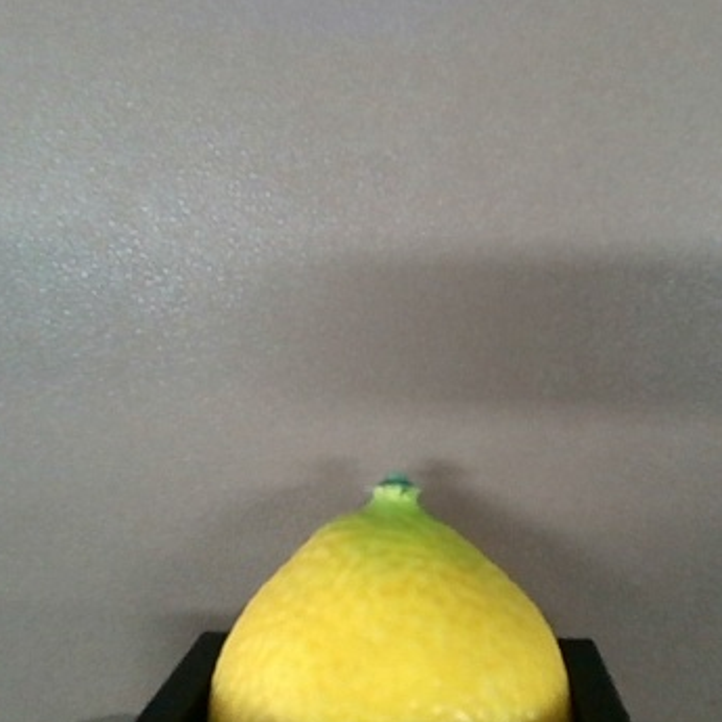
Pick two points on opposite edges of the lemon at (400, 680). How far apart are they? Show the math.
True size ≈ 5.5 cm
Endpoints: (214, 680), (566, 680)
Size in the image = 566 - 214 = 352 px
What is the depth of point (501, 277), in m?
0.16
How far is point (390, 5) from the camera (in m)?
0.15
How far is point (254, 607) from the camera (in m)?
0.13
